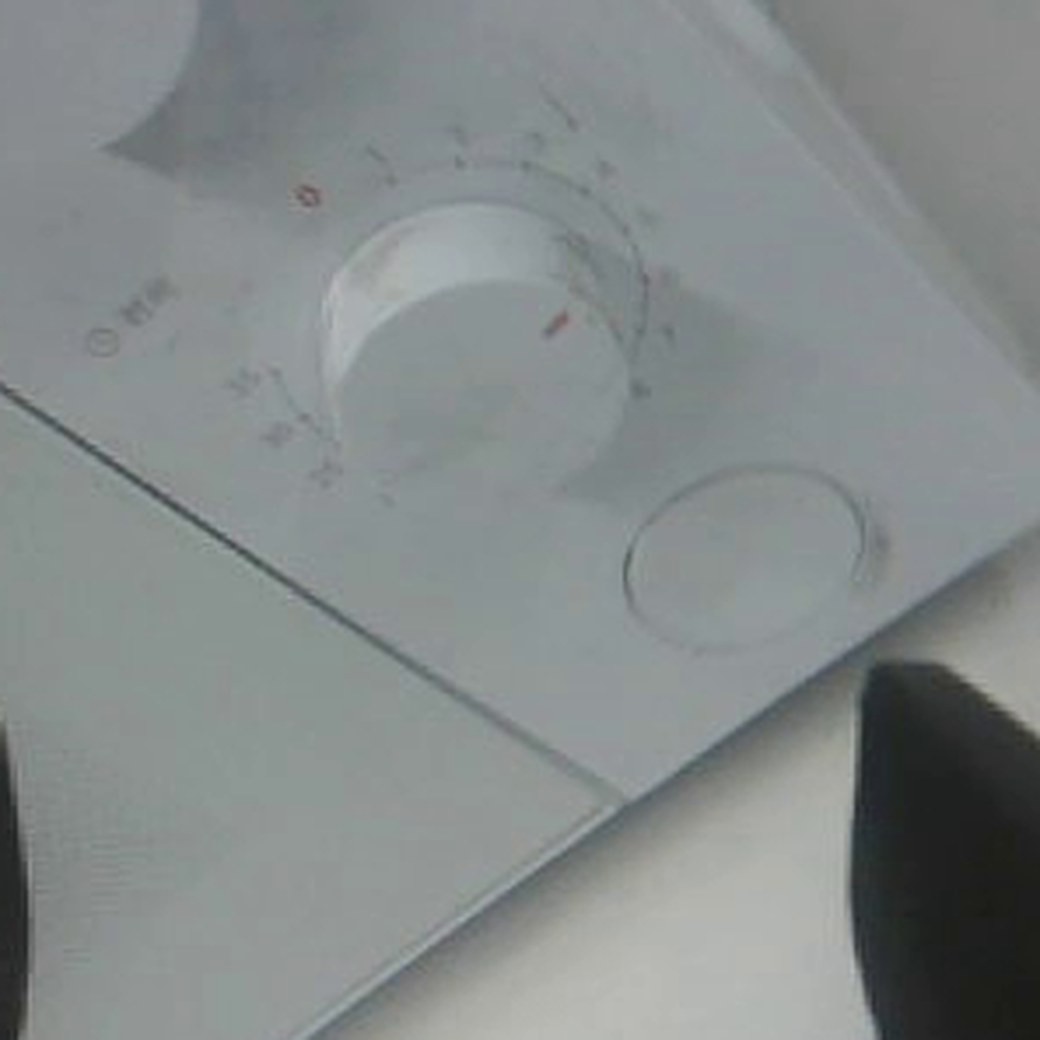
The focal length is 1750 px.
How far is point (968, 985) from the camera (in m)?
0.10
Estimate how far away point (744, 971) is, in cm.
26.1
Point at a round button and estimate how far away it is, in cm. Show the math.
Pixel: (744, 558)
Endpoints: (632, 608), (855, 505)
Size in pixels = √((855 - 632)² + (608 - 505)²) = 246 px
True size ≈ 3.5 cm
Depth = focal length · true size / size in pixels = 1750 · 3.5 / 246 = 24.9 cm
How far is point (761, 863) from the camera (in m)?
0.27
